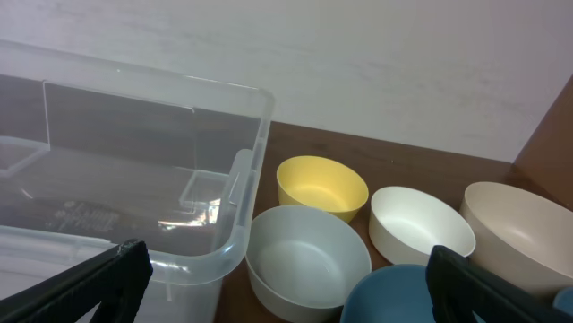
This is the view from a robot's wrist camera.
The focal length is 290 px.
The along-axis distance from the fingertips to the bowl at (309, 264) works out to 0.16 m.
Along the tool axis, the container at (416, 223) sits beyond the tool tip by 0.24 m.
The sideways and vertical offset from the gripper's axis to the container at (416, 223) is 0.17 m to the right and 0.16 m down.
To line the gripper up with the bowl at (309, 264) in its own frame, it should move 0.03 m to the right and 0.15 m down.
